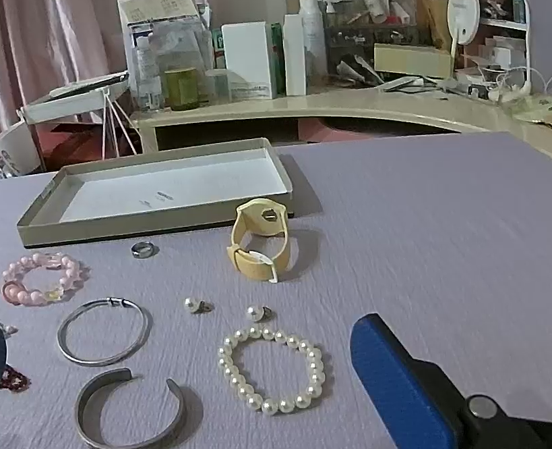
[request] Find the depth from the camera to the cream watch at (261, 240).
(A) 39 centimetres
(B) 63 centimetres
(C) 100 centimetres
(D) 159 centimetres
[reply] (A)
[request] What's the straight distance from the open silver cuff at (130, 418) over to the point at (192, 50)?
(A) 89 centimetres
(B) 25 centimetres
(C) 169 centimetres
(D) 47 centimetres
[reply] (A)
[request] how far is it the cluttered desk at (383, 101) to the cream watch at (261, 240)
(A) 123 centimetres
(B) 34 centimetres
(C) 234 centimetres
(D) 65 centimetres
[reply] (D)
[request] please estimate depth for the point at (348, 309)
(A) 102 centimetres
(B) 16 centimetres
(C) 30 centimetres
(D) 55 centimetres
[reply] (C)
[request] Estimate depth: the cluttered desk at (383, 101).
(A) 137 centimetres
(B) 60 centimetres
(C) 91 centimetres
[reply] (C)
